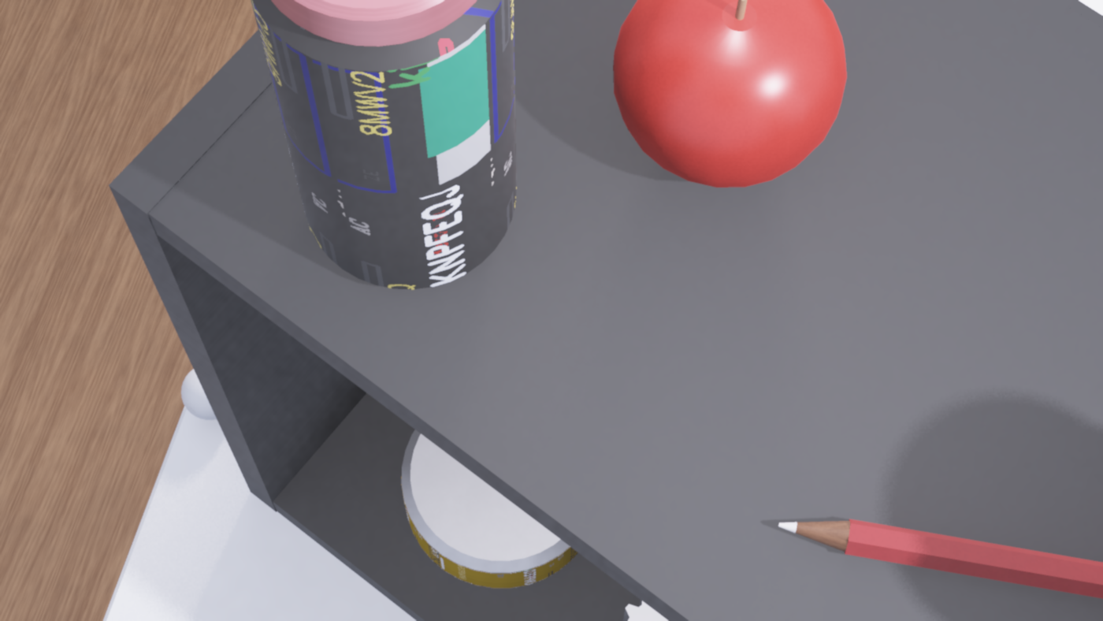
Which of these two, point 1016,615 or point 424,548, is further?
point 424,548

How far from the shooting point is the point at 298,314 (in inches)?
22.11

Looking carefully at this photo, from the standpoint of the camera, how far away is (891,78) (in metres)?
0.593

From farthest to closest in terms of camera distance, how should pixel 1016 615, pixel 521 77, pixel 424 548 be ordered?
pixel 424 548 → pixel 521 77 → pixel 1016 615

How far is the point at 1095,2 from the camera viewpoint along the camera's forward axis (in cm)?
96.7

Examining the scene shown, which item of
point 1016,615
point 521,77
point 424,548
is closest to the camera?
point 1016,615

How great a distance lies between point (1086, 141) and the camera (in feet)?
1.920

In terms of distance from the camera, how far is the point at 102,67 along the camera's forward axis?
1.911 meters

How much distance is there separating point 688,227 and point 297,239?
11.6 cm

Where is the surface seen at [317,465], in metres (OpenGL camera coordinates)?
(-0.103, -0.068, -0.856)

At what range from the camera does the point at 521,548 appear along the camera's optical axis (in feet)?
2.645

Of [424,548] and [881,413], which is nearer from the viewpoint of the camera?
[881,413]

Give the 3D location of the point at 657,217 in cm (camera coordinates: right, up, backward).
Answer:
(3.1, 2.8, -57.4)

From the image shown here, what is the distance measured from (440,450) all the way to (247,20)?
1192 millimetres

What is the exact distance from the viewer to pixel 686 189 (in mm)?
578

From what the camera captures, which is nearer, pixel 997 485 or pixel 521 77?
pixel 997 485

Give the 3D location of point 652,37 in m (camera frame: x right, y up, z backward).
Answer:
(0.028, 0.075, -0.536)

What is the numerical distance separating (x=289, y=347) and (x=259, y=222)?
17.9cm

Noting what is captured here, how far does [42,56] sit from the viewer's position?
1.915 meters

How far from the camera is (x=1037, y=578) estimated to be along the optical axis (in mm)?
526

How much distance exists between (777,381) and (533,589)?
0.306 metres

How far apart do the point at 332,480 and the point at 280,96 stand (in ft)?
1.294
